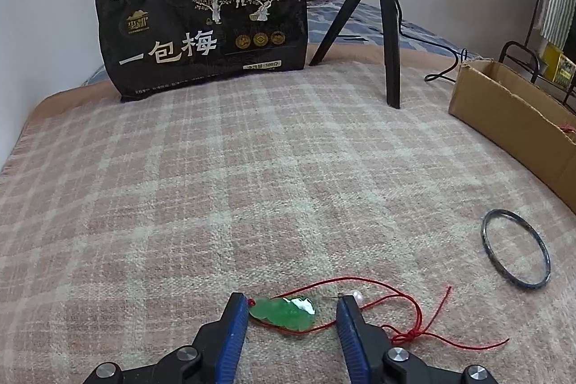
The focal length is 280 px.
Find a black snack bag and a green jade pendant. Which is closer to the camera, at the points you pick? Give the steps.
Black snack bag: pixel (172, 28), depth ≈ 21.5 cm
Green jade pendant: pixel (289, 313), depth ≈ 12.4 cm
Comparison: 12.4 < 21.5
Answer: green jade pendant
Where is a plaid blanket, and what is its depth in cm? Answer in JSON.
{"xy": [122, 222], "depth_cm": 15.1}
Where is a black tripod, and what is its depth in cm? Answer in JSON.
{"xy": [394, 83], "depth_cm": 25.1}
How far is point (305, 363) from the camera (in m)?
0.111
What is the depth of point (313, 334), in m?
0.119
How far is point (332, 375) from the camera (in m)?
0.107
